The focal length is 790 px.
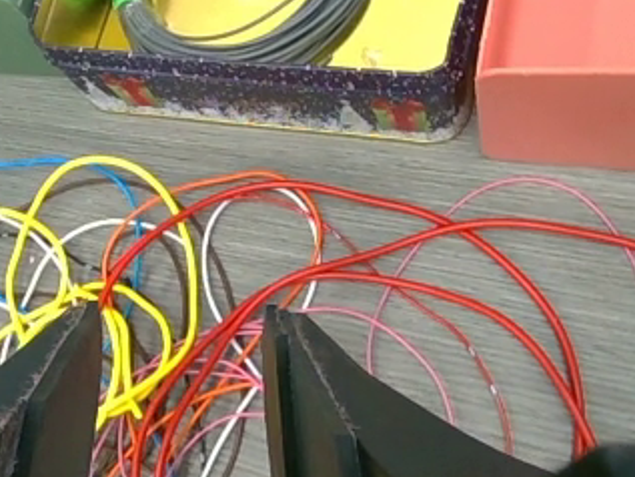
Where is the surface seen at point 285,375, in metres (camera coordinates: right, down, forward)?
(-0.006, 0.023, 0.132)

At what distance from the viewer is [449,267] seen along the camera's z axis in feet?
0.965

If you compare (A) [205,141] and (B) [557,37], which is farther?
(A) [205,141]

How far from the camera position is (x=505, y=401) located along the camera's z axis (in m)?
0.276

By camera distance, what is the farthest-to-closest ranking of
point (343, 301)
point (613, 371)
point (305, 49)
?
point (305, 49)
point (343, 301)
point (613, 371)

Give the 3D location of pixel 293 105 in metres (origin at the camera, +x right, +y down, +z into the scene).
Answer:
(-0.010, -0.051, 0.300)

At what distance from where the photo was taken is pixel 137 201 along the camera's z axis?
32.7 centimetres

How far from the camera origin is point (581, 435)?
26.7 centimetres

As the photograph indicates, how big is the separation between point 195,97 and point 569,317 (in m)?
0.159

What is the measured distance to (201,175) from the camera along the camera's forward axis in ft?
1.070

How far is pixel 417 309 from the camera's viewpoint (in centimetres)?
29.1

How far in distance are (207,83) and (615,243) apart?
0.154 m

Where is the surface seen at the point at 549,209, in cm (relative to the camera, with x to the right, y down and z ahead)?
(8.1, -1.0, 29.4)

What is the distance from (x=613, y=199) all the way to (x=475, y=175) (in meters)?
0.047

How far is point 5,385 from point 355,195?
0.216 m

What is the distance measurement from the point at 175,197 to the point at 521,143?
13.6 cm

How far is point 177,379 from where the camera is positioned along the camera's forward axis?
11.57 inches

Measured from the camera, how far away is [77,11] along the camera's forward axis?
13.06 inches

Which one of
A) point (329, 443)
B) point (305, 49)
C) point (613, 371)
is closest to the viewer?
point (329, 443)

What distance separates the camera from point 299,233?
309 mm

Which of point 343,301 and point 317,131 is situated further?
point 317,131

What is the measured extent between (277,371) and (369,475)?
0.064 meters
